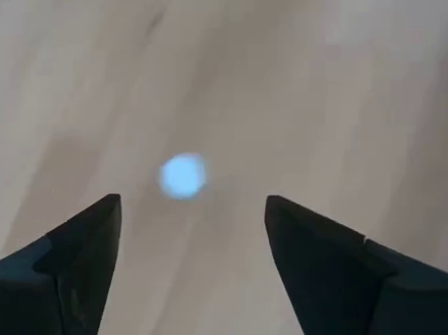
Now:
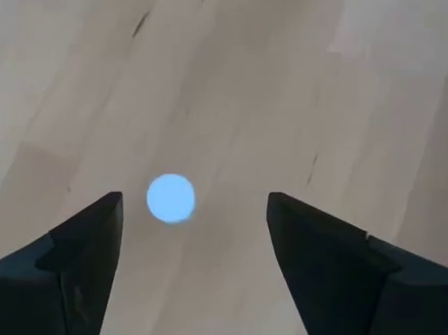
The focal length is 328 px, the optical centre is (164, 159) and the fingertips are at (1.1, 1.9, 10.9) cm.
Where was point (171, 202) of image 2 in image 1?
[183, 180]
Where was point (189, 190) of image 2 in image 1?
[199, 168]
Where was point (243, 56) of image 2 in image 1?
[246, 51]
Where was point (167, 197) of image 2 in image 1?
[180, 175]
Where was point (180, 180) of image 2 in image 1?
[192, 159]
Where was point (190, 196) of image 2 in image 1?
[200, 174]
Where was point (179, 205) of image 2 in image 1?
[190, 183]
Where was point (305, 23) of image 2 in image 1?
[303, 20]
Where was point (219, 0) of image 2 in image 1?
out of view
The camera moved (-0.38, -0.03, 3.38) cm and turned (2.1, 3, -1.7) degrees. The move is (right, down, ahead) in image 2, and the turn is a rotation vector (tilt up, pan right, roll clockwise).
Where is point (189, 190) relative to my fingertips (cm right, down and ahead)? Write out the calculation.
In image 1: (199, 168)
Lens distortion: small
Corrected for the turn = (199, 168) rotated by (-2.1, -3, 1.7) degrees = (181, 181)
Parallax in y = 181 - 190 = -9 px, too small to triangulate
Estimated depth: about 17.8 cm
Right of the camera = (x - centre x) * depth / focal length = (189 - 164) * 17.8 / 328 = 1.4 cm
Down from the camera = (y - centre y) * depth / focal length = (190 - 159) * 17.8 / 328 = 1.7 cm
Offset = (right, down, depth) - fingertips = (1.4, 1.7, 17.8) - (1.1, 1.9, 10.9) = (0.3, -0.2, 6.9) cm
Between the fingers? no
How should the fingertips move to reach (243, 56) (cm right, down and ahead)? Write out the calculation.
In image 1: (246, 51)
Lens distortion: small
Corrected for the turn = (246, 51) rotated by (-2.1, -3, 1.7) degrees = (230, 68)
Parallax in x = 230 - 243 = -13 px
Pixels from centre = 230 - 164 = 66 px
Depth = (focal length * move right - pixels from centre * move ahead) / parallax = (328 * (-0.38) - 66 * 3.38) / (-13) = (-124.64 - 223.08) / (-13) = -347.72 / (-13) = 26.7 cm
Right of the camera: about 6.4 cm
Down from the camera: about -8.6 cm
Offset = (right, down, depth) - fingertips = (6.4, -8.6, 26.7) - (1.1, 1.9, 10.9) = (5.3, -10.5, 15.8) cm
Between the fingers? no
